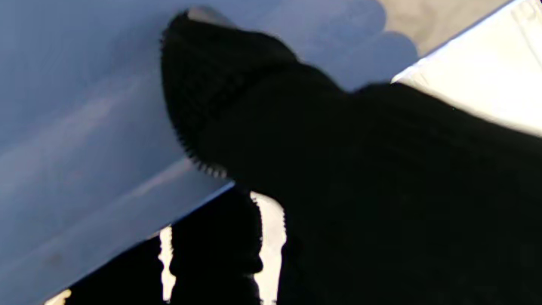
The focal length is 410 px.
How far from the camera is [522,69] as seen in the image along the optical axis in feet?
3.344

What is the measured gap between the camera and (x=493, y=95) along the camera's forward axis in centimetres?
89.6

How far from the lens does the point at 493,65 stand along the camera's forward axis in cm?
92.2

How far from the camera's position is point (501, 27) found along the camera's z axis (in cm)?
98.2

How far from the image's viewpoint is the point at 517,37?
3.383 feet
